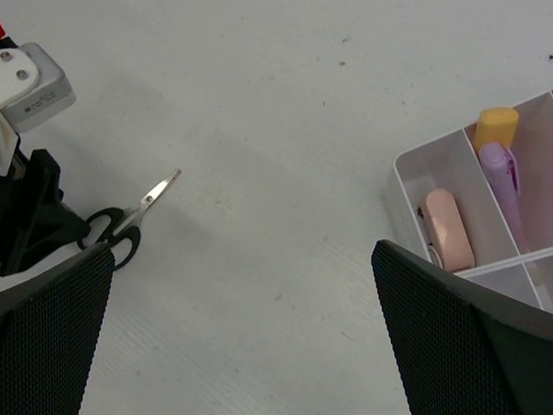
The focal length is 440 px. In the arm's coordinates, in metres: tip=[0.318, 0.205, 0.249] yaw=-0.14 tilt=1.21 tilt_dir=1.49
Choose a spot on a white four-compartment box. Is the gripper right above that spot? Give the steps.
White four-compartment box: at (551, 275)
Going straight down, the gripper lands at: (292, 302)
Gap right in the picture ≈ 0.196 m
Gap up in the picture ≈ 0.014 m
Picture right, in the arm's axes = (cos(yaw), sin(yaw)) = (cos(-0.14), sin(-0.14)) = (0.990, -0.140)
Picture up, in the arm's axes = (-sin(yaw), cos(yaw)) = (0.140, 0.990)
Move = gap right * picture right + gap up * picture up = 0.196 * (0.990, -0.140) + 0.014 * (0.140, 0.990) = (0.196, -0.014) m
New position = tip + move = (0.318, 0.205) + (0.196, -0.014) = (0.514, 0.191) m
Distance to move = sqrt(0.196^2 + (-0.014)^2) = 0.196 m
Lined up (within 0.02 m)? 0.196 >= 0.02, so no
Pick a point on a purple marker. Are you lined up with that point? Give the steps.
Purple marker: at (499, 162)
Going straight down, the gripper lands at: (292, 302)
Gap right in the picture ≈ 0.139 m
Gap up in the picture ≈ 0.073 m
Picture right, in the arm's axes = (cos(yaw), sin(yaw)) = (cos(-0.14), sin(-0.14)) = (0.990, -0.140)
Picture up, in the arm's axes = (-sin(yaw), cos(yaw)) = (0.140, 0.990)
Move = gap right * picture right + gap up * picture up = 0.139 * (0.990, -0.140) + 0.073 * (0.140, 0.990) = (0.148, 0.053) m
New position = tip + move = (0.318, 0.205) + (0.148, 0.053) = (0.466, 0.258) m
Distance to move = sqrt(0.148^2 + 0.053^2) = 0.157 m
Lined up (within 0.02 m)? 0.157 >= 0.02, so no
